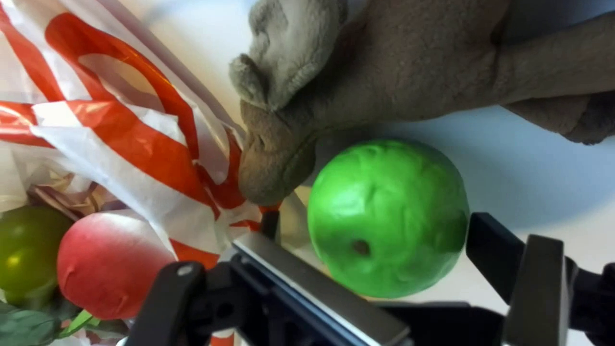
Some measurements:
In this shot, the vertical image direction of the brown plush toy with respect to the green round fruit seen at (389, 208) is up.
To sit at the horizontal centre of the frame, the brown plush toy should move left.
